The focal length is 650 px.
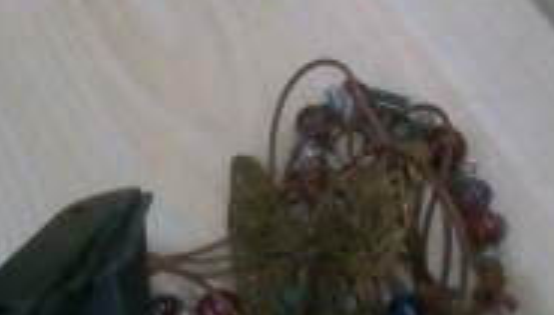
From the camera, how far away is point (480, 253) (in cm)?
12.9

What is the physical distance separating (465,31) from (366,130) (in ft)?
0.124

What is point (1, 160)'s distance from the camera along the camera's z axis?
159 mm

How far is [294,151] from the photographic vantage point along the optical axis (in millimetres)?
137

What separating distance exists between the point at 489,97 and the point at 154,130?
7.7cm

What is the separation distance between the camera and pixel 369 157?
12.6cm

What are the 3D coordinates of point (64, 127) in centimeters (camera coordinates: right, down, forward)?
(-5.0, -0.7, 15.8)

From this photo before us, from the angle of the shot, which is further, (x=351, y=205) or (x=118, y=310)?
(x=351, y=205)

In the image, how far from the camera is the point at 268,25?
156 millimetres

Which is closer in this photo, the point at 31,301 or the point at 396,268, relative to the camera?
the point at 31,301

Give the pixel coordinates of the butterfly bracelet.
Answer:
(354, 247)

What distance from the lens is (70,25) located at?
6.55 inches

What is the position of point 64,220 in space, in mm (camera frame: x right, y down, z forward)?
(-28, 8, 87)

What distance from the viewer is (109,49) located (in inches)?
6.40

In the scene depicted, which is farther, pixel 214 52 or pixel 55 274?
pixel 214 52

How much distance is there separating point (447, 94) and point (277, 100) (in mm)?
39

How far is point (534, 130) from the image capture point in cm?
13.8
